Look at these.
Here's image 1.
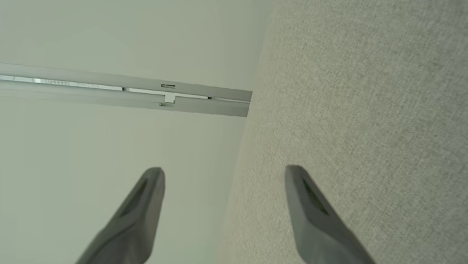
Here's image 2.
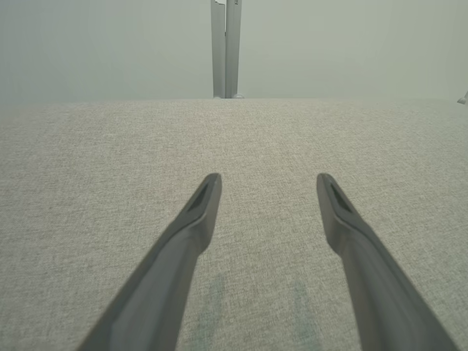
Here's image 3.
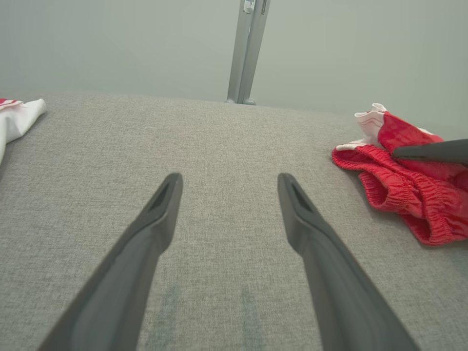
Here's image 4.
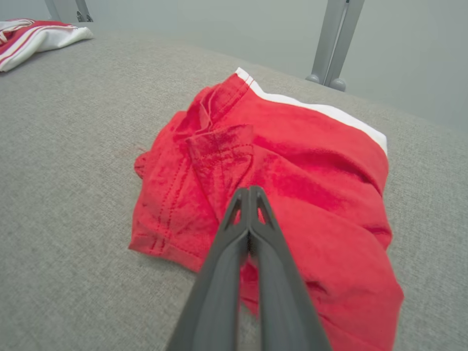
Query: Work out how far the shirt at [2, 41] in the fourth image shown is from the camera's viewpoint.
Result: 13.2 inches.
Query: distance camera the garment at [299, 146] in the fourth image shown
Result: The depth is 6.1 inches.
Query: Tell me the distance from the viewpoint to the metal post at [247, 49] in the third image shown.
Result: The metal post at [247, 49] in the third image shown sits about 24.8 inches away.
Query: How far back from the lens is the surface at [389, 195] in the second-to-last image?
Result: Roughly 8.1 inches.
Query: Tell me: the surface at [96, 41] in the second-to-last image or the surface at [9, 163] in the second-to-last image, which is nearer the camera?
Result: Closer: the surface at [9, 163] in the second-to-last image
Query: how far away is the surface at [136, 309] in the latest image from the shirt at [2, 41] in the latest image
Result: Roughly 17.1 inches.
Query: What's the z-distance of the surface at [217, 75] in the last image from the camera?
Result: Roughly 12.7 inches.
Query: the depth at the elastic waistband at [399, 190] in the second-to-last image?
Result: 8.0 inches or so.
